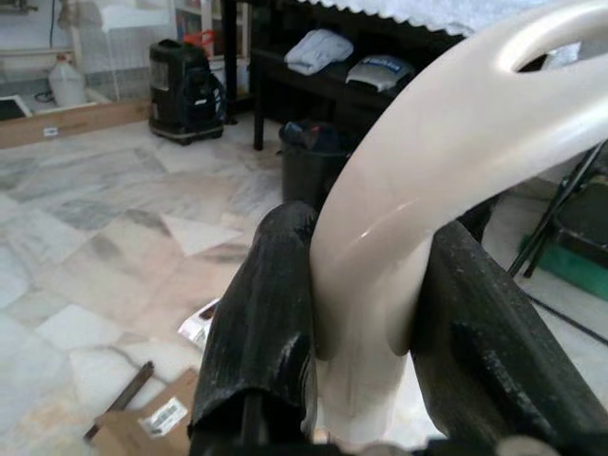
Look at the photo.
measured depth of pixel [108, 234] ... 119.4 cm
measured depth of pixel [553, 229] ... 86.0 cm
measured depth of pixel [83, 346] ... 88.0 cm
measured depth of pixel [161, 326] ... 94.1 cm
measured depth of pixel [555, 221] ... 86.4 cm
